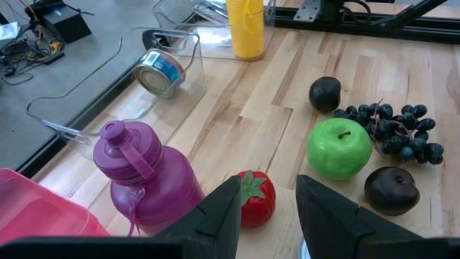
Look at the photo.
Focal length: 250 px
**Question:** To help someone find the green apple near (340, 141), should I tell them to look left of the purple bottle near (156, 188) in the image?
**Answer:** No

**Question:** If depth is the z coordinate along the optical axis, pointing away from the lens, is the depth of the purple bottle near (156, 188) higher than that of the green apple near (340, 141)?
**Answer:** No

**Question:** Is the sign of range_to(the purple bottle near (156, 188)) minus range_to(the green apple near (340, 141)) positive or negative?
**Answer:** Negative

**Question:** In a mirrored copy of this image, which would be further right, the green apple near (340, 141) or the purple bottle near (156, 188)?
**Answer:** The purple bottle

